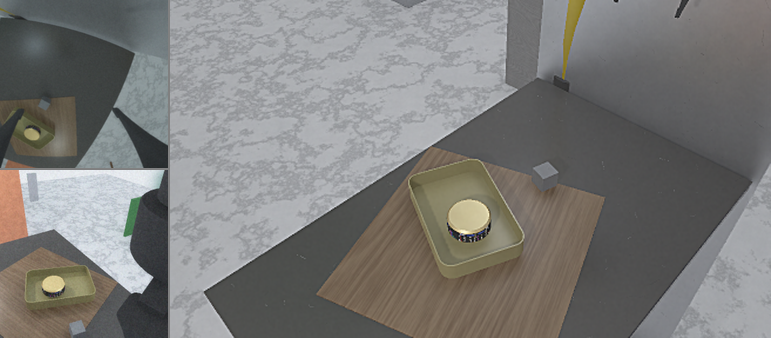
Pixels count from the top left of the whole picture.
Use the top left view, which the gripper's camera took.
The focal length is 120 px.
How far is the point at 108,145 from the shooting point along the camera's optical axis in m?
1.87

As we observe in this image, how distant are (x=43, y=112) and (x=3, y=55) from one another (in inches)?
12.15

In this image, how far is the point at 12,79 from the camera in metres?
0.43

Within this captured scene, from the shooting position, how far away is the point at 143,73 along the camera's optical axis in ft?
4.80

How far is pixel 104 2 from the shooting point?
118 millimetres

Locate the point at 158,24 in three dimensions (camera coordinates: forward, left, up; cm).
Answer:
(11.8, -9.9, 7.4)

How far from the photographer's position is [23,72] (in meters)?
0.43

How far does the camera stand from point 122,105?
1585mm

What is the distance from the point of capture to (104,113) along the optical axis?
55.1 centimetres

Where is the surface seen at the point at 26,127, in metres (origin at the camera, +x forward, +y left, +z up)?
(0.501, 0.278, -0.216)

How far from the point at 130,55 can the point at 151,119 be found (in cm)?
183.3

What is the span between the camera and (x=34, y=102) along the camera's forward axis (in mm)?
477

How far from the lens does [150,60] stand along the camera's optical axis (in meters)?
1.42

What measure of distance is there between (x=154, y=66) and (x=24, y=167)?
7.785 feet

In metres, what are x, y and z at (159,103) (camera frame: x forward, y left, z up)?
(1.709, -1.296, -0.313)
